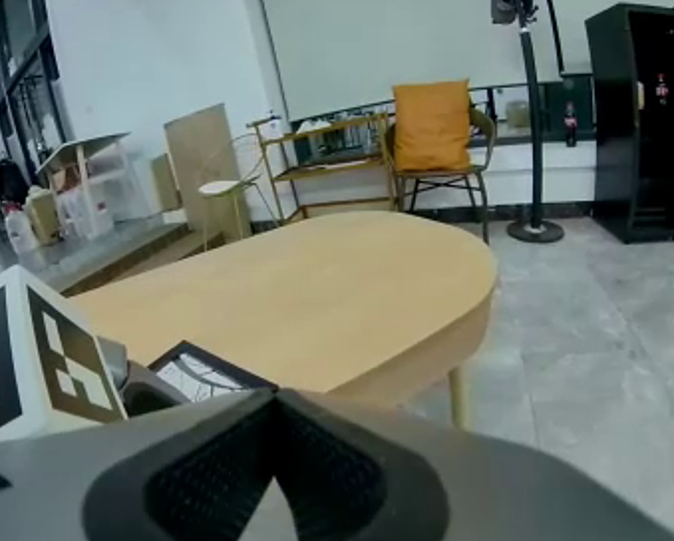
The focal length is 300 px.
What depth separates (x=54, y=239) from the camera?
2.19 metres

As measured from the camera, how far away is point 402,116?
146.8cm

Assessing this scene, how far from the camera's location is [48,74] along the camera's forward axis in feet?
7.55

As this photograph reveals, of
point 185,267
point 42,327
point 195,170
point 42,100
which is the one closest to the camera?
point 42,327

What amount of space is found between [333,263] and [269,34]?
202.9cm

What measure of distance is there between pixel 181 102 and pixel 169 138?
31.5 cm

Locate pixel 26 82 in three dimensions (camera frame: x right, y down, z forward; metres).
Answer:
(-4.437, -2.744, 2.429)

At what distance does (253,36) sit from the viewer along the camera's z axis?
1.55 m

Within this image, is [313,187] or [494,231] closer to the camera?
[494,231]

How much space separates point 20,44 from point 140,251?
443.1 cm

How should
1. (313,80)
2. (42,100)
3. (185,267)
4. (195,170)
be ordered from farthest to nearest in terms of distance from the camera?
(42,100), (195,170), (313,80), (185,267)

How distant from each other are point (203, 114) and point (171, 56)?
55.7 cm

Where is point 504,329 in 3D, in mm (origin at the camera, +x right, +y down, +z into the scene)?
(554, 197, 967)

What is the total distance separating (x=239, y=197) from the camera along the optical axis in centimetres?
209.1

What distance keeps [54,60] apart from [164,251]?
351.2 cm

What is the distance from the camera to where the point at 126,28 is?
163.0 centimetres

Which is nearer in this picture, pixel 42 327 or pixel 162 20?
pixel 42 327

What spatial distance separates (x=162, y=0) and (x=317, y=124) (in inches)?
65.70

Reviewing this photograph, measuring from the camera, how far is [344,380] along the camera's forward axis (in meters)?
0.28

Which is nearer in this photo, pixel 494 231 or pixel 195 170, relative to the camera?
pixel 494 231

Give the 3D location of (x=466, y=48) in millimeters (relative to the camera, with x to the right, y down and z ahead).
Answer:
(810, -1254, 1472)

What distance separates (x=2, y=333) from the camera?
6.1cm

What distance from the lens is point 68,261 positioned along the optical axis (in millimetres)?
1533
